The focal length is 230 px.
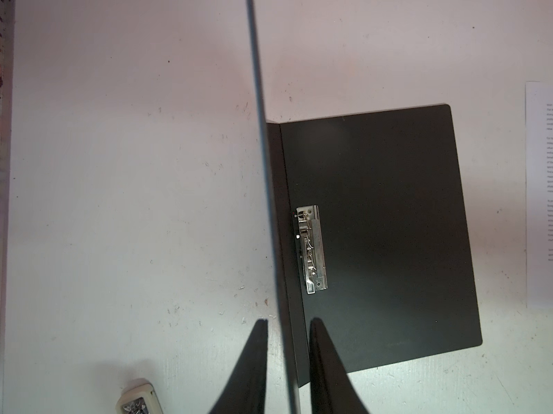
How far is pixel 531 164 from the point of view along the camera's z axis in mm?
313

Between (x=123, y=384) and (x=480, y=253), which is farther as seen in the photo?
(x=480, y=253)

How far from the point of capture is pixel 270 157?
0.970ft

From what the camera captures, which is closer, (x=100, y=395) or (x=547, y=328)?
(x=100, y=395)

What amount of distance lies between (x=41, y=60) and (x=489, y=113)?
58.2 centimetres

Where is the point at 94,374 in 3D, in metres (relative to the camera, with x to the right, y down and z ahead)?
(-0.212, 0.183, 0.281)

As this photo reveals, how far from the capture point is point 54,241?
0.282 metres

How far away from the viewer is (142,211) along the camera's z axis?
0.287 meters

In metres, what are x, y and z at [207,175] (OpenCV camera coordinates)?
(-0.085, -0.037, 0.292)

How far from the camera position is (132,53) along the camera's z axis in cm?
29.1

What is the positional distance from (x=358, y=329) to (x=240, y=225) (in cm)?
19.7

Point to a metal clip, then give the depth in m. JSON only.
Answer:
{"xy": [311, 249], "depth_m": 0.294}

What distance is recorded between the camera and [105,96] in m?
0.289

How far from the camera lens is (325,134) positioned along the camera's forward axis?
0.299 m

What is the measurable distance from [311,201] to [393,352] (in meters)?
0.212

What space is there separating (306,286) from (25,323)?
329 millimetres

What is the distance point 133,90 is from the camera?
29.0cm
